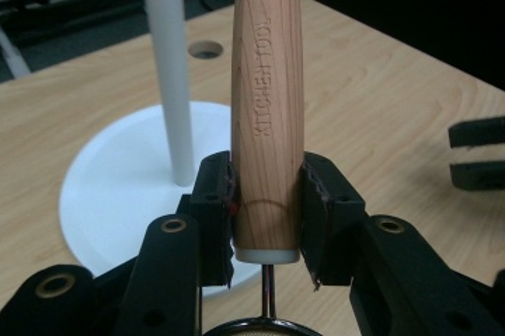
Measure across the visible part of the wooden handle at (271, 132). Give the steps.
Physical size ≈ 2.2 cm
Edge pixels: (232, 132), (302, 132)
Size in the image = 302 - 232 = 70 px
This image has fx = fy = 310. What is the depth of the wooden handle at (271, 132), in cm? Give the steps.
Depth = focal length * physical size / size in the image = 310 * 2.2 / 70 = 9.7 cm
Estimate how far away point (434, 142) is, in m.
0.33
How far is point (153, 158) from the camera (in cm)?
28.7
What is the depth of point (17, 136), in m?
0.31
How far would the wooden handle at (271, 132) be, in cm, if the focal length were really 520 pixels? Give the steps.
Depth = focal length * physical size / size in the image = 520 * 2.2 / 70 = 16.3 cm
